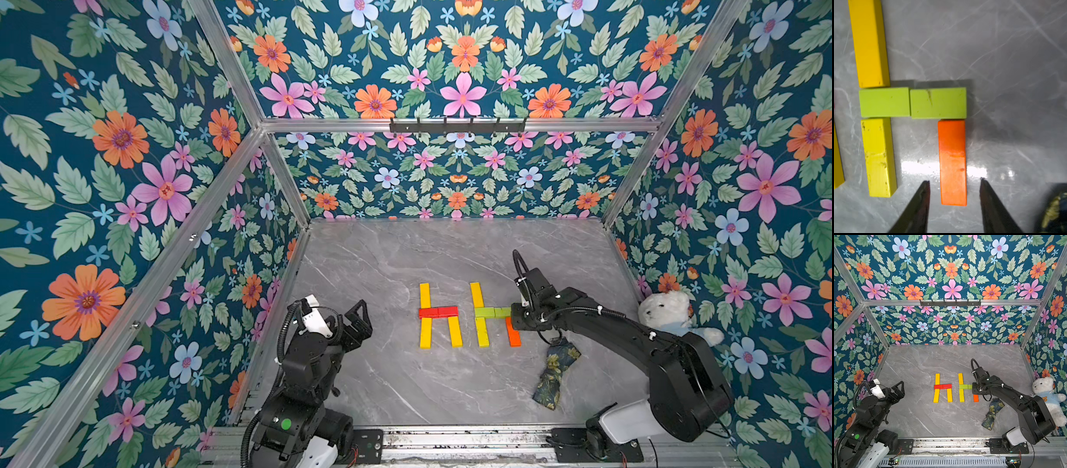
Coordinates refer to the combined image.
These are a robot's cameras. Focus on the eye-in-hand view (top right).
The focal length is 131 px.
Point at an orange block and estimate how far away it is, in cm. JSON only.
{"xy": [951, 153], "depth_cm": 14.1}
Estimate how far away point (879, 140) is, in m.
0.152
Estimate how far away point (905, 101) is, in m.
0.142
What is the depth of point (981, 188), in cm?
8.7
